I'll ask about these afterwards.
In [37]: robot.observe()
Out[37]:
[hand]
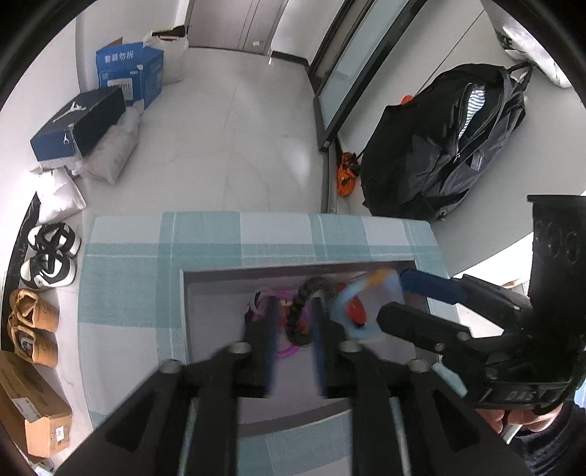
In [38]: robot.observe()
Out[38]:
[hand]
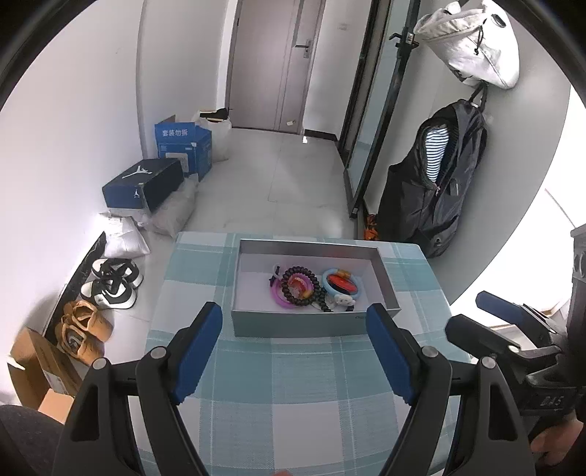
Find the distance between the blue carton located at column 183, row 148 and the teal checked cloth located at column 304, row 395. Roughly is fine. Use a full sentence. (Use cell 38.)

Going straight from the blue carton located at column 183, row 148 to the teal checked cloth located at column 304, row 395 covers 129 centimetres.

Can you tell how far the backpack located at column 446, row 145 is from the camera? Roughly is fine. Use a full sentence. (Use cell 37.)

The backpack located at column 446, row 145 has a depth from the camera of 28 centimetres.

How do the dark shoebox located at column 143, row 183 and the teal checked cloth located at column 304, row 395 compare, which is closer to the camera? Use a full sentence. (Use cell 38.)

Out of the dark shoebox located at column 143, row 183 and the teal checked cloth located at column 304, row 395, closest to the camera is the teal checked cloth.

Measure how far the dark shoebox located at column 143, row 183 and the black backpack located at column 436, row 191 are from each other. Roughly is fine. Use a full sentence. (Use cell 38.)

The dark shoebox located at column 143, row 183 and the black backpack located at column 436, row 191 are 96 centimetres apart.

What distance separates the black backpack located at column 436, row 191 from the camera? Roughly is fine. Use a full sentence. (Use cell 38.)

The black backpack located at column 436, row 191 lies at roughly 43 centimetres from the camera.

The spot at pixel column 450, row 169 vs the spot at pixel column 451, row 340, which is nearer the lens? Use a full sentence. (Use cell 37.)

In the depth comparison of the spot at pixel column 450, row 169 and the spot at pixel column 451, row 340, the closer one is the spot at pixel column 451, row 340.

